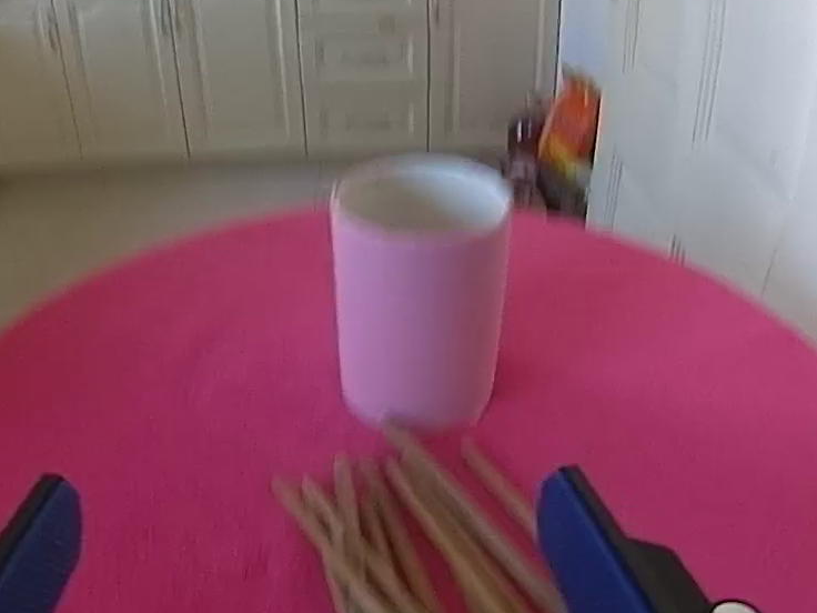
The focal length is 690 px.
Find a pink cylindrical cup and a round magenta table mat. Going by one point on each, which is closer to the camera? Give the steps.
Pink cylindrical cup: pixel (421, 299), depth ≈ 26.9 cm
Round magenta table mat: pixel (135, 446), depth ≈ 31.2 cm
Compare the depths: 26.9 < 31.2
Answer: pink cylindrical cup
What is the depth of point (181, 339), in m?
0.381
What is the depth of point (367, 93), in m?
2.055
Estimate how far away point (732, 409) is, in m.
0.298
